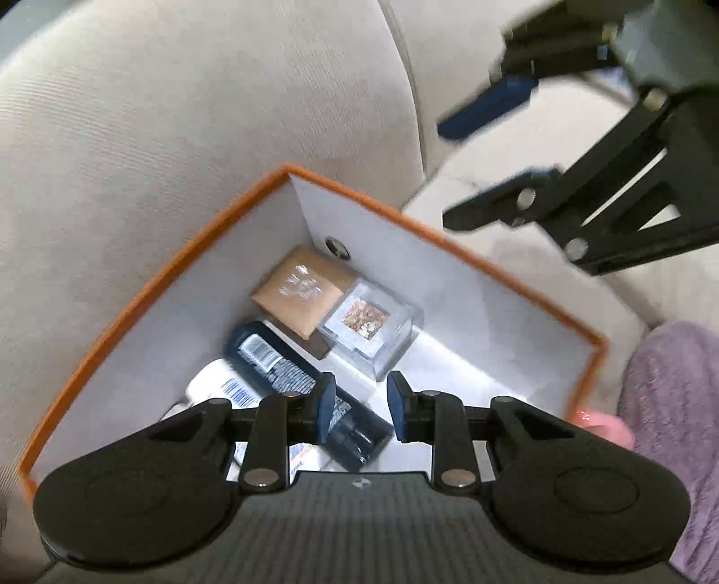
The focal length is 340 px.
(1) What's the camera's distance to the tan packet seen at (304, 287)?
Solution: 9.3 inches.
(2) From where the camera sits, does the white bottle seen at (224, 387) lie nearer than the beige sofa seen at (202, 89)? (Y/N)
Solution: N.
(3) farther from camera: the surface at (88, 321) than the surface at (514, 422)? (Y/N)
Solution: Y.
